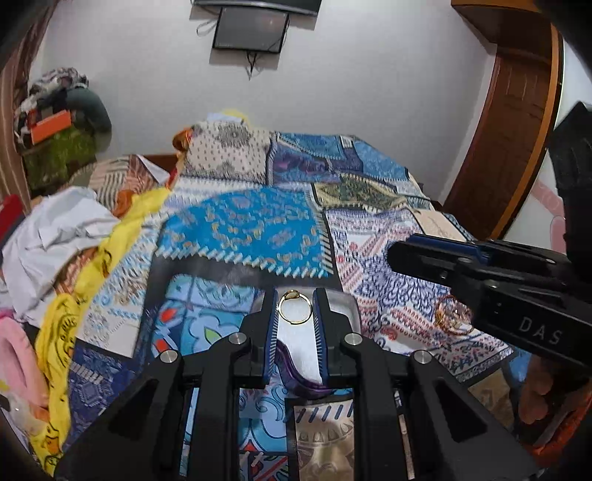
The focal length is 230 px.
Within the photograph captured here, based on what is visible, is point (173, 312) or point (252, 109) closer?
point (173, 312)

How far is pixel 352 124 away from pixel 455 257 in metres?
1.63

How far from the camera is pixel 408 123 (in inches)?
59.19

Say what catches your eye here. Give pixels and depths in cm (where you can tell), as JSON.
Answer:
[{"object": "wooden door", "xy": [514, 122]}, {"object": "patchwork bedspread", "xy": [244, 229], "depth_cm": 29.6}, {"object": "gold ring", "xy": [295, 310]}]

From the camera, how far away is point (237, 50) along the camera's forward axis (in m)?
0.98

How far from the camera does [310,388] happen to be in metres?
0.14

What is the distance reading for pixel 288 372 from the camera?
0.15m

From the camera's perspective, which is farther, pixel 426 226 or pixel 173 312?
pixel 426 226

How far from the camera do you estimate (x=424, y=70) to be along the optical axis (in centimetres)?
119.5

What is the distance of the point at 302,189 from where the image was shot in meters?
0.49

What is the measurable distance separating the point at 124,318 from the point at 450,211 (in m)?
2.54

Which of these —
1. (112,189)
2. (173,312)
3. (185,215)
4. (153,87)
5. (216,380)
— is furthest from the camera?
(153,87)

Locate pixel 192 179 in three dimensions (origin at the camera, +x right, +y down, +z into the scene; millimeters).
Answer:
(-256, -145, 506)

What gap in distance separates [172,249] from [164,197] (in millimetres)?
280

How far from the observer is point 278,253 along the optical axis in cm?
28.7

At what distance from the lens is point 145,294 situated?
0.21 meters

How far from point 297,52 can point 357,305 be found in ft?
4.86

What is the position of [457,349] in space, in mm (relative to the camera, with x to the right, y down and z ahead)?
(151, 105, 155)
